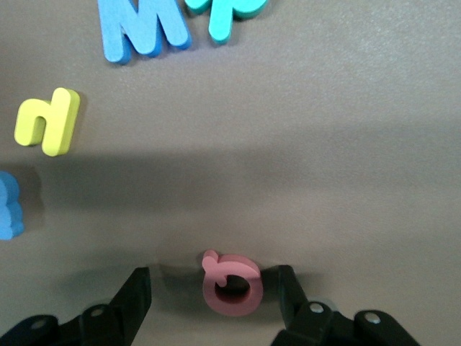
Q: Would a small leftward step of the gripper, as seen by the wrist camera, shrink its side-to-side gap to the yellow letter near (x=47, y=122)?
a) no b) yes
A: b)
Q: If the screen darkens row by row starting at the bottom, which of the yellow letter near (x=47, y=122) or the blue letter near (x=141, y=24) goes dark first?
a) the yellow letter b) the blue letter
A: a)
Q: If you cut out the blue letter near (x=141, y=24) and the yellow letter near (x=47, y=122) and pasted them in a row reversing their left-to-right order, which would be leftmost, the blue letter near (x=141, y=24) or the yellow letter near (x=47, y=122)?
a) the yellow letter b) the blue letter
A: b)
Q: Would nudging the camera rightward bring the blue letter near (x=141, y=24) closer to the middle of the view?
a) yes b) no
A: b)
